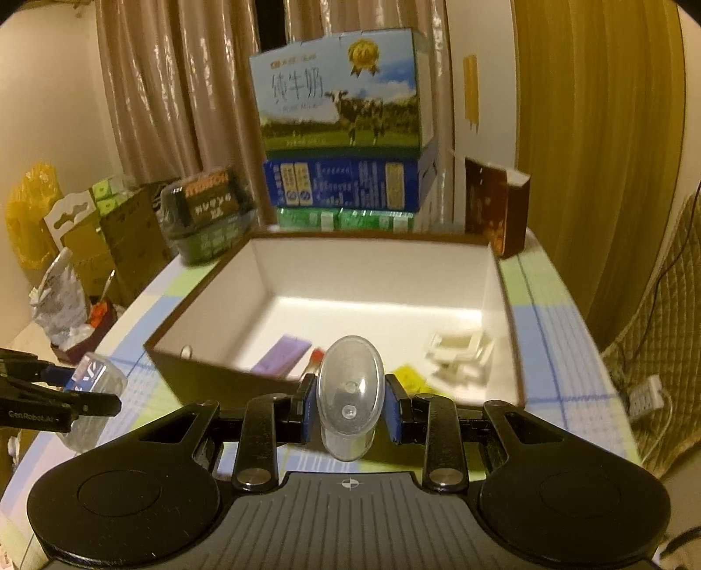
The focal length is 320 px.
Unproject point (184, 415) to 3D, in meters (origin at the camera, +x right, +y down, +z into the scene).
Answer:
(-0.045, 0.031, 0.078)

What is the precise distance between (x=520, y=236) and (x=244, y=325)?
0.49 meters

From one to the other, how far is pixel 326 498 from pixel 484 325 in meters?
0.39

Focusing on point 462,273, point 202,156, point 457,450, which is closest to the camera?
point 457,450

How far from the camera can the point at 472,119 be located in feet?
2.75

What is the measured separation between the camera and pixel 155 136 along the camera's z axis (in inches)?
54.16

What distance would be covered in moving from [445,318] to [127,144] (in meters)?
1.94

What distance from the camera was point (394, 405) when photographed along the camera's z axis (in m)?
0.10

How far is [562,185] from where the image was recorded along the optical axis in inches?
22.09

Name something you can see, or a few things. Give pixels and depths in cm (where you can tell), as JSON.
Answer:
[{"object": "stacked cartons", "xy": [346, 132], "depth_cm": 44.4}, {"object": "open box", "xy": [206, 382], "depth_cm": 26.6}, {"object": "clear oval capsule", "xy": [349, 395]}, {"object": "purple slab", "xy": [283, 353], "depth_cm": 41.1}]

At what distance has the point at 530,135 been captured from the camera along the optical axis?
1.702 feet

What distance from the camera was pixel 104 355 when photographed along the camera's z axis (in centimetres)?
43.6

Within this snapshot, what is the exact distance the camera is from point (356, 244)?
16.60 inches

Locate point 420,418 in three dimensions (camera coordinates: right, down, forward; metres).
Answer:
(0.022, 0.036, 0.094)

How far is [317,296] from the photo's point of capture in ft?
1.61

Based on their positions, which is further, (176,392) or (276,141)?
(276,141)

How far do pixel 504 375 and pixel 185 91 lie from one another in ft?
5.64

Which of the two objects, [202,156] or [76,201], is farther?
[202,156]
